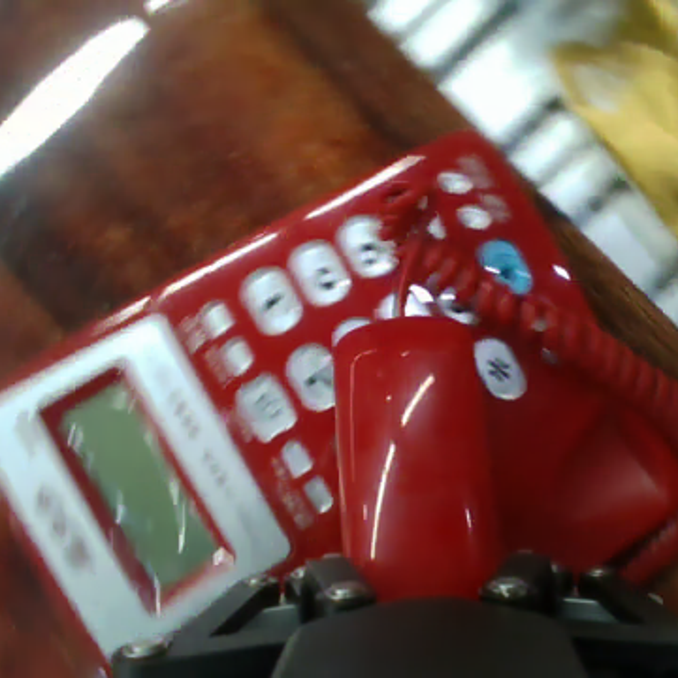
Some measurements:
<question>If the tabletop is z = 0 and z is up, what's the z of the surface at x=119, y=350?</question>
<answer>Around 0.053 m</answer>
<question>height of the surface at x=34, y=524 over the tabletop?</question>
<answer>Around 0.064 m</answer>
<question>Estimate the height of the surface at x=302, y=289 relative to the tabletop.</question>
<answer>Around 0.042 m</answer>
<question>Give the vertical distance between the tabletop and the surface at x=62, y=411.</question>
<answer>Around 0.058 m</answer>
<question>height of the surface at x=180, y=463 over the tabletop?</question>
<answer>Around 0.054 m</answer>
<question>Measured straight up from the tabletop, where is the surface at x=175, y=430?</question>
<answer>Around 0.053 m</answer>
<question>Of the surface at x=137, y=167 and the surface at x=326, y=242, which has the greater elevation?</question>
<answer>The surface at x=326, y=242</answer>
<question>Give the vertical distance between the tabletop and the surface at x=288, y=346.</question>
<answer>Around 0.045 m</answer>
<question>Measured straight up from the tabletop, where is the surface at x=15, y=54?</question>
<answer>Around 0.000 m</answer>
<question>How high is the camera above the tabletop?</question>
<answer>Around 0.330 m</answer>
